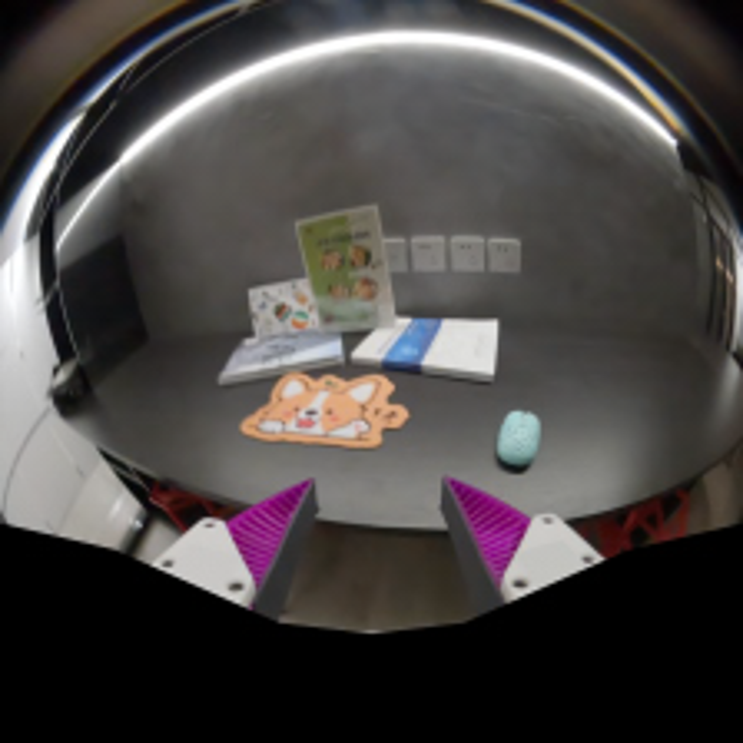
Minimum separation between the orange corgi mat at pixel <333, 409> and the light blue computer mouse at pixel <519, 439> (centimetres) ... 15.1
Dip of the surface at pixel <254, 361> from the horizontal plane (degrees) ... 3
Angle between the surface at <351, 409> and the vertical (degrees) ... 88
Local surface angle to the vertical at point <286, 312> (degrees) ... 16
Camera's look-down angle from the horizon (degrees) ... 31
